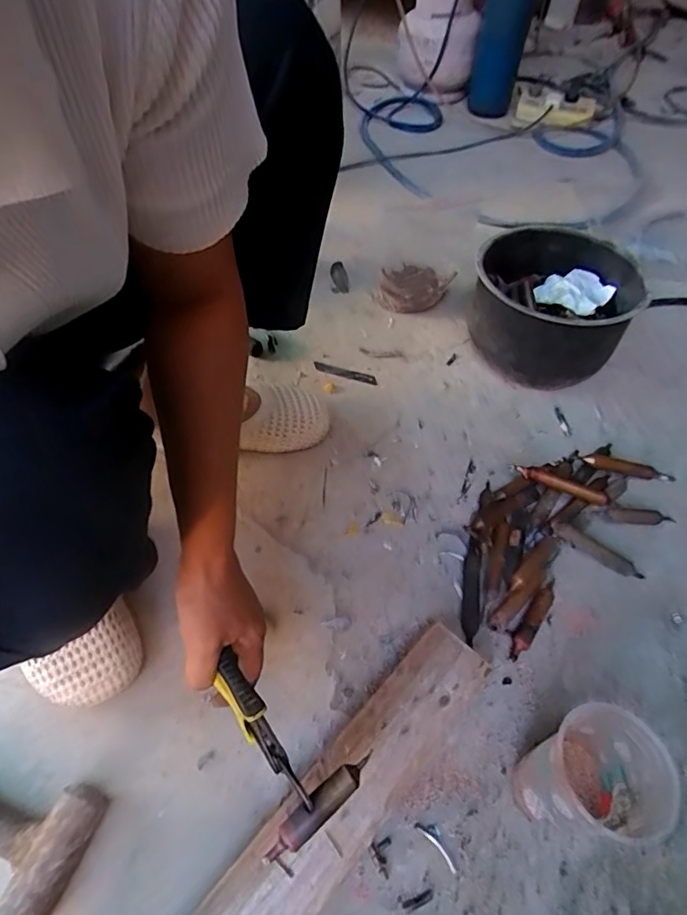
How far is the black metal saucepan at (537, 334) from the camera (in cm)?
75.3
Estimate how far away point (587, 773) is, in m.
0.385
